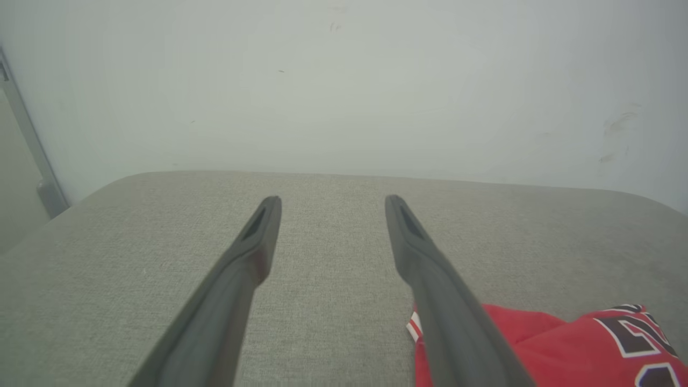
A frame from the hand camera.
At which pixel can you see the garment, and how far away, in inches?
(564,344), 7.2 in
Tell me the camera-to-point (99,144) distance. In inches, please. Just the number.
24.7
